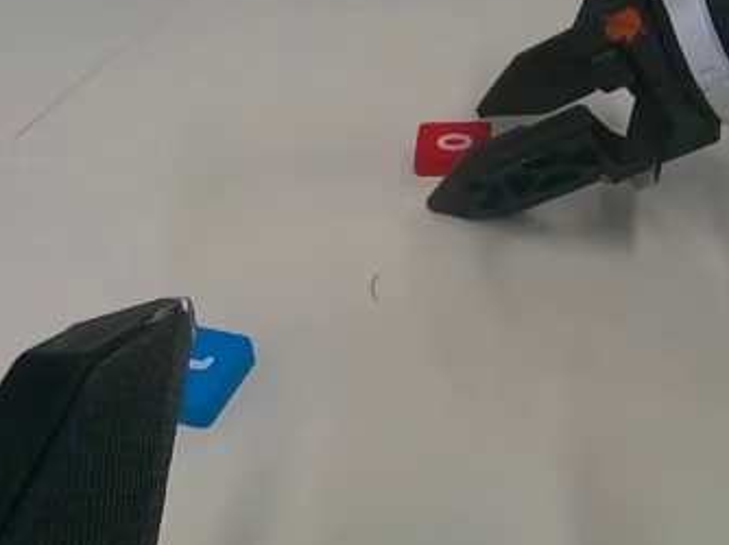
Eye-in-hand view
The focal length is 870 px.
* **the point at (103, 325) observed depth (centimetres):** 9.0
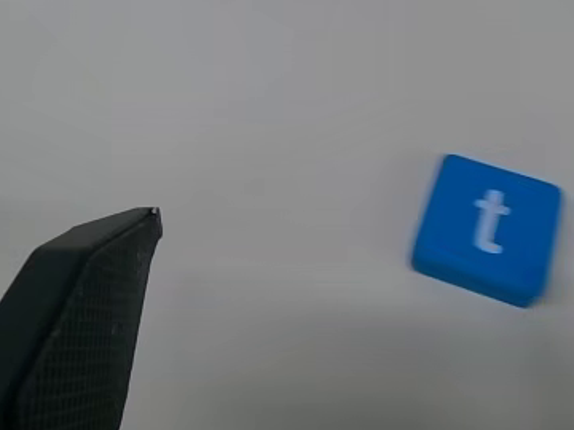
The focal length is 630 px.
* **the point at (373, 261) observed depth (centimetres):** 16.4
